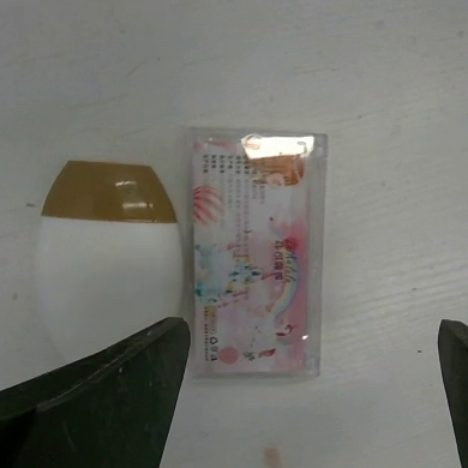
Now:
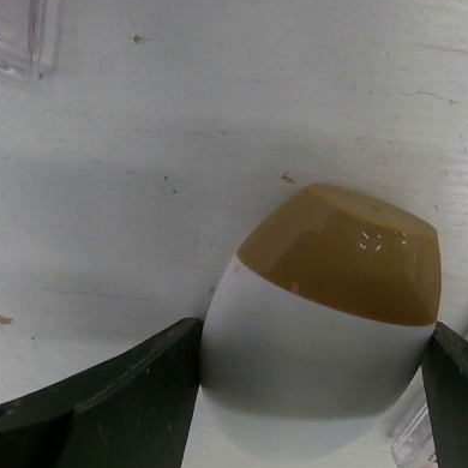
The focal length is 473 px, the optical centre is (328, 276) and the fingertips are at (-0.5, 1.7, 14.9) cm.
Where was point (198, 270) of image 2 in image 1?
[1, 285]
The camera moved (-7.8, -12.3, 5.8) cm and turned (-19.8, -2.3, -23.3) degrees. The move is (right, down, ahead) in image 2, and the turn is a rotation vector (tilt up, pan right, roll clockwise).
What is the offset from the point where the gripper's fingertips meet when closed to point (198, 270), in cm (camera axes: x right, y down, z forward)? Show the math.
In image 1: (1, 285)
Lens distortion: small
Without the rotation = (1, 285) rotated by (19.8, 2.3, 23.3) degrees = (55, -19)
Disparity in y = -19 - 270 = -289 px
Pixels from centre = -19 - 276 = -295 px
Depth = (focal length * move down - pixels from centre * move ahead) / disparity = (473 * (-12.3) - (-295) * 5.8) / (-289) = (-5817.9 - (-1711)) / (-289) = -4106.9 / (-289) = 14.2 cm
Right of the camera = (x - centre x) * depth / focal length = (198 - 328) * 14.2 / 473 = -3.9 cm
Down from the camera = (y - centre y) * depth / focal length = (270 - 276) * 14.2 / 473 = -0.2 cm
From the fingertips = (right, down, depth) - fingertips = (-3.9, -0.2, 14.2) - (-0.5, 1.7, 14.9) = (-3.4, -1.9, -0.7) cm
Between the fingers? maybe
